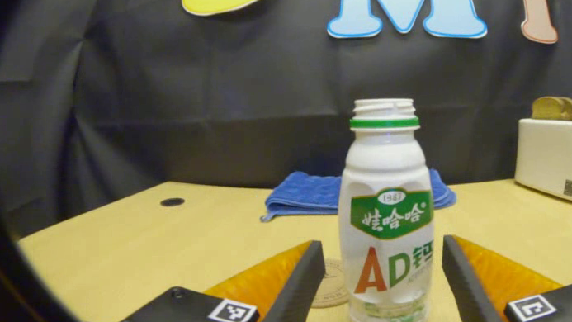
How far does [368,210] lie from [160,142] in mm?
650

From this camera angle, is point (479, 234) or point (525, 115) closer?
point (479, 234)

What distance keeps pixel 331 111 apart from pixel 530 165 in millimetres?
423

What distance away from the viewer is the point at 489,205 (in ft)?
1.15

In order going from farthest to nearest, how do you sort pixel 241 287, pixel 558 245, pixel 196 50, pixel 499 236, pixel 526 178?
pixel 196 50, pixel 526 178, pixel 499 236, pixel 558 245, pixel 241 287

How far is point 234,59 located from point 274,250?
0.43m

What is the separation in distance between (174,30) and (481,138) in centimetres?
79.1

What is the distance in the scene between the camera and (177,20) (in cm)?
55.8

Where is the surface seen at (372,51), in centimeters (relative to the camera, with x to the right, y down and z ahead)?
(15.8, -24.1, 44.9)

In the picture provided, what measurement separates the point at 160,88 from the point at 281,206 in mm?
443

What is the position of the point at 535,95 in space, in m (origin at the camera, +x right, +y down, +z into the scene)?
(0.534, -0.153, 0.366)

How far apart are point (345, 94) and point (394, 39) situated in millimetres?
161

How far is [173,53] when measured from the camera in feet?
1.88

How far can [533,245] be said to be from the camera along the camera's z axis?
0.668 feet

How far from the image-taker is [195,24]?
0.55 metres

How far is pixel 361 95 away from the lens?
476 mm

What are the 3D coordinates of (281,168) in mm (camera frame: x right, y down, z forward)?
(-10, 19, 576)

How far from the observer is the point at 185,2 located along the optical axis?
0.54m

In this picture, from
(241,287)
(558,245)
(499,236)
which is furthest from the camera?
(499,236)

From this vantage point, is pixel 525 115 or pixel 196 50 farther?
pixel 196 50

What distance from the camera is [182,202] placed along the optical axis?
57.0 cm

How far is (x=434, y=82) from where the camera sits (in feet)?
1.41

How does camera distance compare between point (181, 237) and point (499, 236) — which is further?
point (181, 237)
